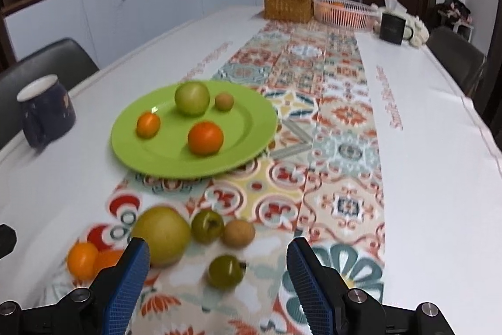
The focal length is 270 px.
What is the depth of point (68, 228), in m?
0.255
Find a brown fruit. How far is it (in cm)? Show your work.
Position in the image: (239, 232)
Endpoints: (224, 230), (253, 237)
Size in the image = sqrt((253 - 224)^2 + (237 - 230)^2) = 30 px
True size ≈ 2.6 cm
Depth = focal length * true size / size in the image = 270 * 2.6 / 30 = 23.4 cm
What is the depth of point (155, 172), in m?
0.278
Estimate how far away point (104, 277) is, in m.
0.085
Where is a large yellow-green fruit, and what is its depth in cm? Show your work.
Position in the image: (159, 226)
Endpoints: (146, 210), (180, 258)
Size in the image = sqrt((180 - 146)^2 + (258 - 210)^2) = 59 px
True size ≈ 4.7 cm
Depth = focal length * true size / size in the image = 270 * 4.7 / 59 = 21.5 cm
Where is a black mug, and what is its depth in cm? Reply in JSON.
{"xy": [45, 101], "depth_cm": 33.5}
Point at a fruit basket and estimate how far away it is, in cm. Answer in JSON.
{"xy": [349, 15], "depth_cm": 71.8}
